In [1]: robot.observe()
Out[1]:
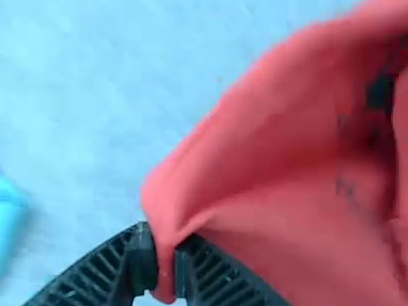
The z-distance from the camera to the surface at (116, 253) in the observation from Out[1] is 114 millimetres.
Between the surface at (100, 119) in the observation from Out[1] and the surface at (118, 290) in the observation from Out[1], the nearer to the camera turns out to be the surface at (118, 290) in the observation from Out[1].
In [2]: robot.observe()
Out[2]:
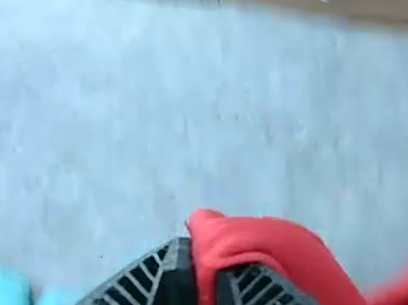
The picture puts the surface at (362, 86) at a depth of 338 millimetres.
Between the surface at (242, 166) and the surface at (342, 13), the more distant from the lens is the surface at (342, 13).
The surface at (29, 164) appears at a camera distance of 324 millimetres.
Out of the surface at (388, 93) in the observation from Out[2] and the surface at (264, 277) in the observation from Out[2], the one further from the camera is the surface at (388, 93) in the observation from Out[2].
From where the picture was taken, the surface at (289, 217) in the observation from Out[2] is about 287 millimetres away.
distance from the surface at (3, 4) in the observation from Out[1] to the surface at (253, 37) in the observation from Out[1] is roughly 192 millimetres
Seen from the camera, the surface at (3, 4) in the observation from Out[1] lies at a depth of 346 millimetres.
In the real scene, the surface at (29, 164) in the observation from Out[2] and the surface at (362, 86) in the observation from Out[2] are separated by 211 millimetres, point to point.
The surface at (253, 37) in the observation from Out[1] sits 341 millimetres from the camera.
